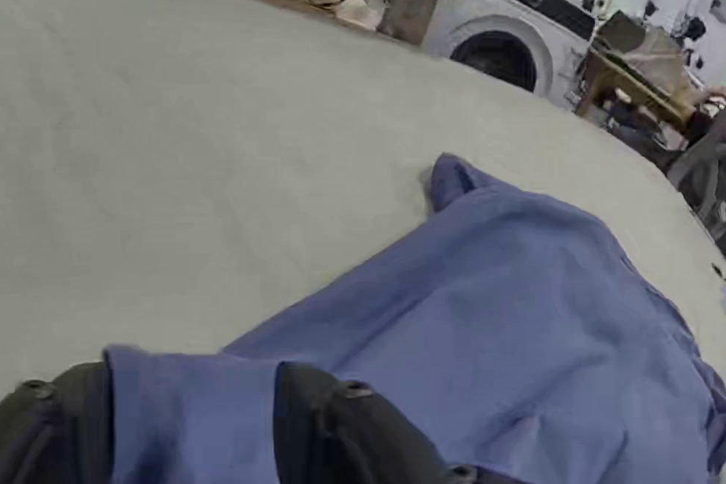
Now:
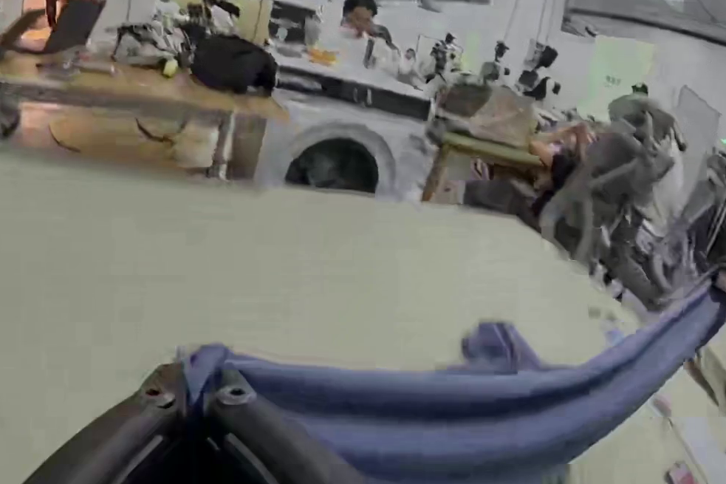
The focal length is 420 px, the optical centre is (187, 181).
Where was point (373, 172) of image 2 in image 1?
[531, 77]
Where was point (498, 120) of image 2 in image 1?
[653, 60]
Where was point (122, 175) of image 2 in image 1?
[303, 12]
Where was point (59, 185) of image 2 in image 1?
[243, 8]
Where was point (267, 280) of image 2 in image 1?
[459, 123]
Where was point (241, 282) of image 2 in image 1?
[437, 118]
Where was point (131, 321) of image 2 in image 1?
[344, 119]
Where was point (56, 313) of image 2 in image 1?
[268, 98]
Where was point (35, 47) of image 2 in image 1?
out of view
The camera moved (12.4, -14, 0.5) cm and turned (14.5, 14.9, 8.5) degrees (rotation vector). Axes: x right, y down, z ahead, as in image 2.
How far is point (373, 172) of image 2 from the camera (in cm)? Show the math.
Same point in image 1: (531, 77)
Lens distortion: too large to triangulate
Depth by eye ≈ 140.8 cm
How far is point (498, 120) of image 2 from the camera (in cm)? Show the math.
Same point in image 1: (653, 60)
Lens distortion: too large to triangulate
Depth by eye ≈ 133.5 cm
